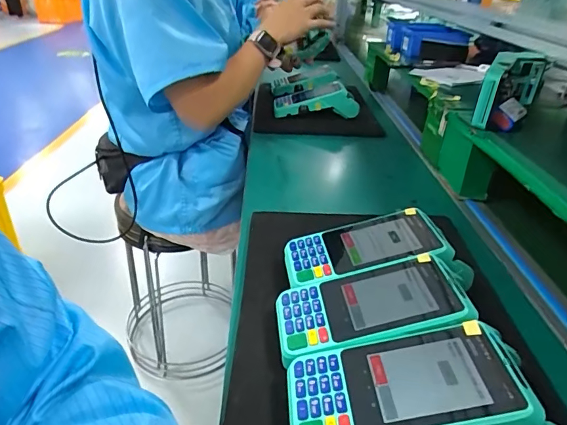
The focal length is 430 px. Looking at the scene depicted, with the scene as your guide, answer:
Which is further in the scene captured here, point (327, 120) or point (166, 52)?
point (327, 120)

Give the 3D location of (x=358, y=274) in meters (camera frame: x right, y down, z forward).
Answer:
(0.067, 0.055, 0.380)

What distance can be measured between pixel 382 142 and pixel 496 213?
27.7cm

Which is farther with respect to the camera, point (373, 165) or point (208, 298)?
point (208, 298)

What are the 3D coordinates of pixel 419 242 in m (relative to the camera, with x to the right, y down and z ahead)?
(0.128, 0.028, 0.404)

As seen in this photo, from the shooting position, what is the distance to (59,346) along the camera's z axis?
289mm

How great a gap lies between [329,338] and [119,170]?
2.503ft

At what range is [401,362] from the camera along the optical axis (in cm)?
29.5

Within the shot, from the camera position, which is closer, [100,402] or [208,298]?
[100,402]

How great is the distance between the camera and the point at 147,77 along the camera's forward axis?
27.78 inches

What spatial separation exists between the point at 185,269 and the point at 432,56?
3.448ft

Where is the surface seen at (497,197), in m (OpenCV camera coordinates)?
(0.300, -0.021, 0.600)

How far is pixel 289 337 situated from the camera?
33.7cm

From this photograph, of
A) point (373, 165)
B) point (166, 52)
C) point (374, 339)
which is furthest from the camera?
point (373, 165)

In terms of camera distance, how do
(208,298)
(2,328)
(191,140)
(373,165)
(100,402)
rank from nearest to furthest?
(2,328) < (100,402) < (373,165) < (191,140) < (208,298)

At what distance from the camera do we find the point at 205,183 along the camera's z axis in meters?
0.888

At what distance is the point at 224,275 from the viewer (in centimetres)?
149.2

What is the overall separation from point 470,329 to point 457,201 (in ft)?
1.155

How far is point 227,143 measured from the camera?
89.9cm

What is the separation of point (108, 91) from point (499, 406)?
80.5 centimetres

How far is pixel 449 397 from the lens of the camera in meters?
0.264

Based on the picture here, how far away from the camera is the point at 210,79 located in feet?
2.450

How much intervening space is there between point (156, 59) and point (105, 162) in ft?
1.179
